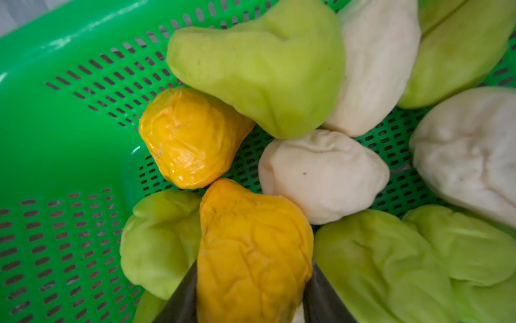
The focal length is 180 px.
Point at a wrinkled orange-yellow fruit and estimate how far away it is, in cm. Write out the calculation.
Position in the image: (257, 240)
Edges: (199, 250), (312, 254)
Apparent size = √((312 − 199)² + (254 − 250)²) = 113 px
Actual size ≈ 4.8 cm
Depth = focal length × actual size / apparent size = 180 × 4.8 / 113 = 7.6 cm
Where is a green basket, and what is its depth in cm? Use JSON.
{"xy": [85, 71], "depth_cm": 10.3}
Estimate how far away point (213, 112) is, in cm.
10.9
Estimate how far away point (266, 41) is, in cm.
7.7
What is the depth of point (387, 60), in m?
0.094
